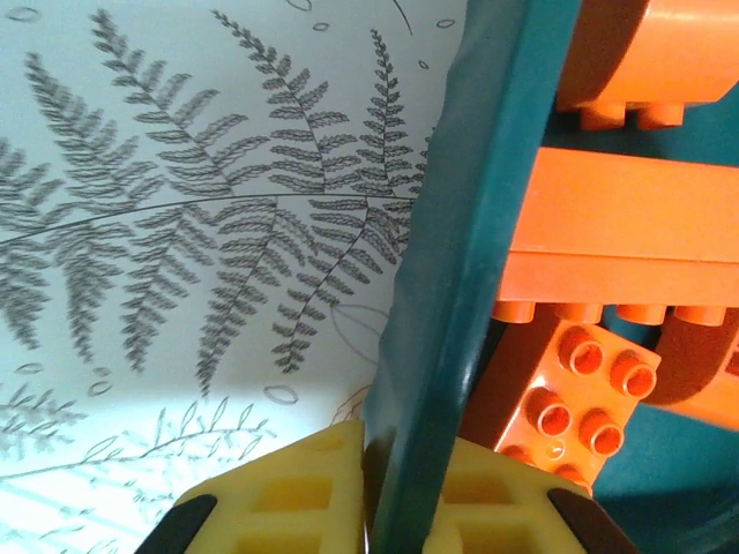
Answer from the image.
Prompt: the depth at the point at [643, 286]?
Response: ~9.0 centimetres.

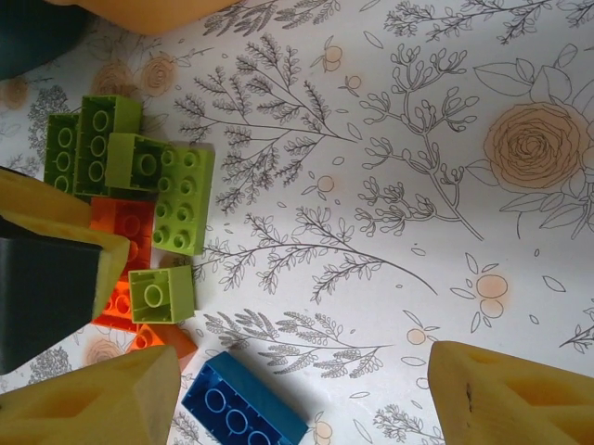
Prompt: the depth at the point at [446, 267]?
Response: ~17.2 centimetres.

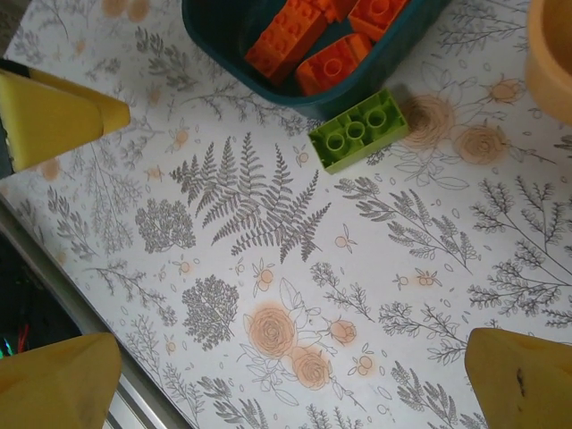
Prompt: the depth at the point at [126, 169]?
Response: ~35.1 centimetres.

